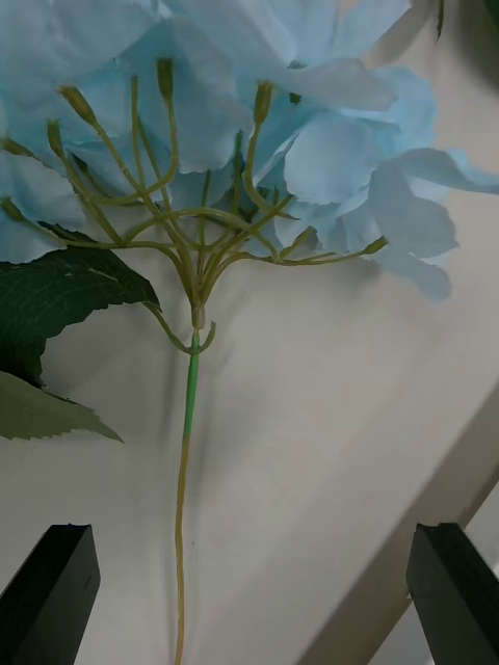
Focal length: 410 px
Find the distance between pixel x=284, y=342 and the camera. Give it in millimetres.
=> 180mm
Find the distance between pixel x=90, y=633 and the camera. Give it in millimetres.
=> 176mm
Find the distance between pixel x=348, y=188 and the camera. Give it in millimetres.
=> 108mm
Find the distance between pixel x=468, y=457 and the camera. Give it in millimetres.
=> 200mm
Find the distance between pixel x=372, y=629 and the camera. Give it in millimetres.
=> 198mm
